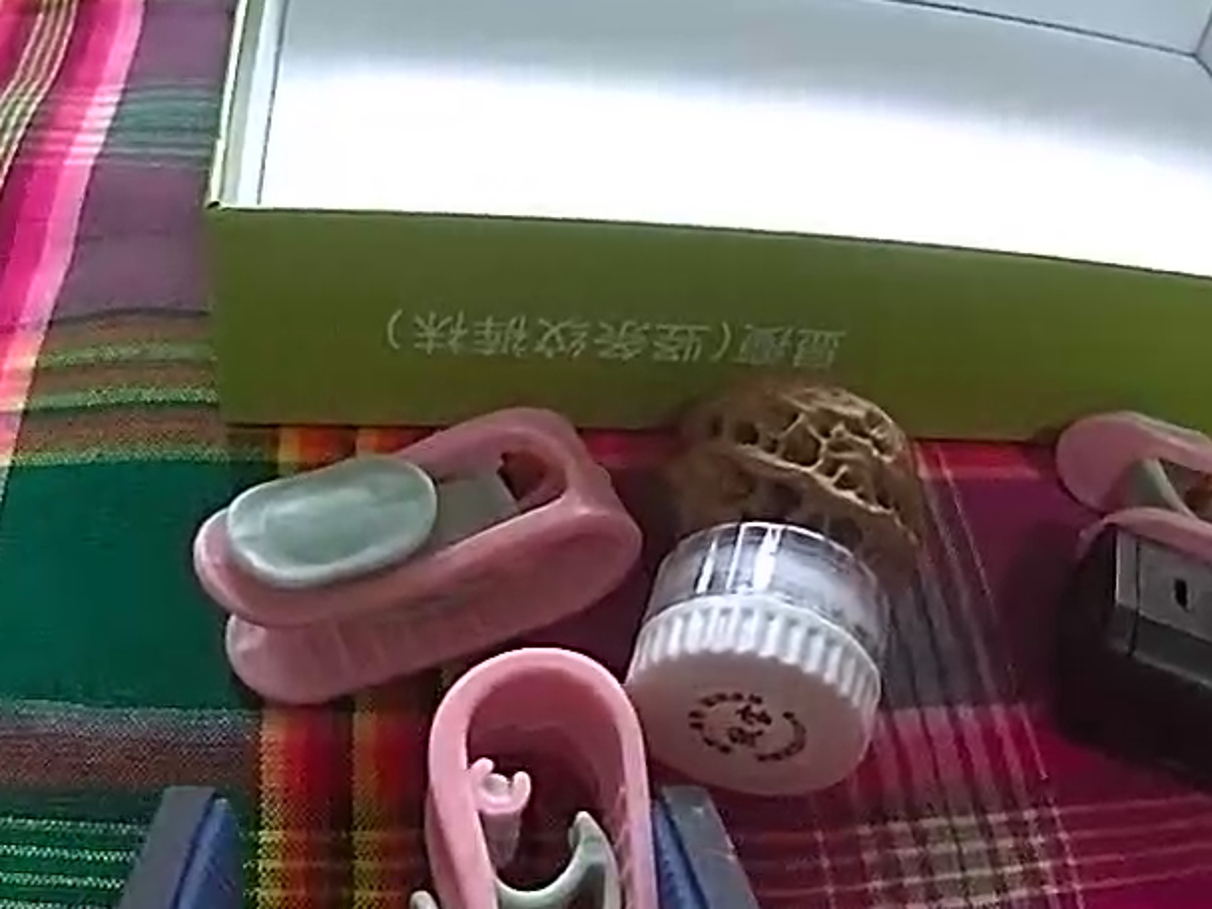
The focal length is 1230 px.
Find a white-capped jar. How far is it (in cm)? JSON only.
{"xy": [760, 652], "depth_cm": 11.7}
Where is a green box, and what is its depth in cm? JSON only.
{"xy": [585, 122], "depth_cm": 21.5}
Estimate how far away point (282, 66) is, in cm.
22.1
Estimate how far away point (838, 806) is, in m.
0.13
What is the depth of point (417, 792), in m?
0.13
